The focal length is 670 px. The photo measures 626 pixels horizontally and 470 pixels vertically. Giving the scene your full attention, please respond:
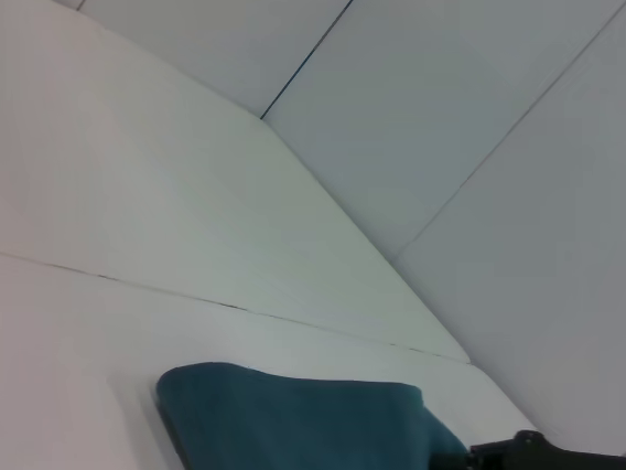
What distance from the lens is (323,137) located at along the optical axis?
112.7 cm

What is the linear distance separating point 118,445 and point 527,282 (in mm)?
674

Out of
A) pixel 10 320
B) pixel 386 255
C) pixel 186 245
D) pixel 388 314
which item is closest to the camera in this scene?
pixel 10 320

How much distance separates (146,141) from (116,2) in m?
0.342

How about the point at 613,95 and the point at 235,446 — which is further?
the point at 613,95

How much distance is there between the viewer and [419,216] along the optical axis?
99.4 cm

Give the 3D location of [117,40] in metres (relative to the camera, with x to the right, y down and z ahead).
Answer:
(-0.267, -0.267, 0.923)

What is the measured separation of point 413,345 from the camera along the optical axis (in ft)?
2.449

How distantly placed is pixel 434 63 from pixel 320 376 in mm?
658

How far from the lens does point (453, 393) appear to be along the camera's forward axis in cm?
70.9

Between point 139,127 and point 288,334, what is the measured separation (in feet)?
0.967

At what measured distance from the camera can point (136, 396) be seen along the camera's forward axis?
0.346 m

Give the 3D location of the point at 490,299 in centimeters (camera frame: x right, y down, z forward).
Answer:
(23.7, 8.6, 89.9)

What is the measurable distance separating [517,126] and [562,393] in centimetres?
35.9

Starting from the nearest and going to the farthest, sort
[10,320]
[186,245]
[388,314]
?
[10,320], [186,245], [388,314]

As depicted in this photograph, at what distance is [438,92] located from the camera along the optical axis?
1.015 metres

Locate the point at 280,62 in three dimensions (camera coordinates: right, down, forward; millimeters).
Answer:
(-56, -296, 1148)

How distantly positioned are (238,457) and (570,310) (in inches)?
23.87

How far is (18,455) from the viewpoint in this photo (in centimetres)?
26.7

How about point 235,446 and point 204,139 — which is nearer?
point 235,446

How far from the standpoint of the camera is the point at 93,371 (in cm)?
33.9

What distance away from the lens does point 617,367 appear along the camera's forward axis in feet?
2.590

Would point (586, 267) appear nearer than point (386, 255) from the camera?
Yes
